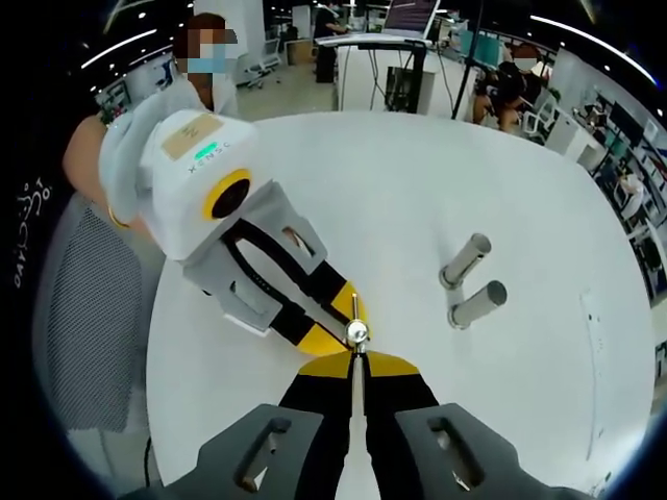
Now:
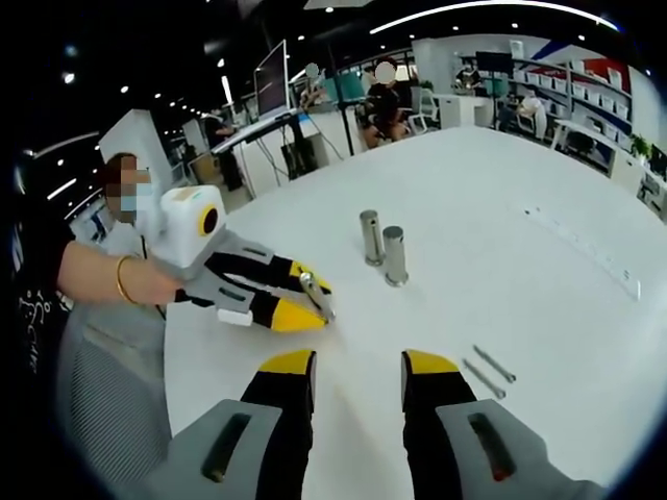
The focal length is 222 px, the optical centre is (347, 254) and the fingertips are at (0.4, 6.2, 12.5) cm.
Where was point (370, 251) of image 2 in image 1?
[453, 271]
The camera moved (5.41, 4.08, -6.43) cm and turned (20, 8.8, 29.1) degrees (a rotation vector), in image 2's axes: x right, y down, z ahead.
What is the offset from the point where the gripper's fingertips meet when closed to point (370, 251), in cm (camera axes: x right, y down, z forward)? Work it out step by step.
Match in image 1: (453, 271)
Lens distortion: too large to triangulate
Depth ≈ 25.1 cm
Right of the camera = (x - centre x) · depth / focal length = (370 - 347) · 25.1 / 222 = 2.6 cm
Down from the camera = (y - centre y) · depth / focal length = (251 - 254) · 25.1 / 222 = -0.3 cm
Offset = (right, down, depth) - fingertips = (2.6, -0.3, 25.1) - (0.4, 6.2, 12.5) = (2.2, -6.5, 12.6) cm
If I closed now, would that point be between the fingertips? no
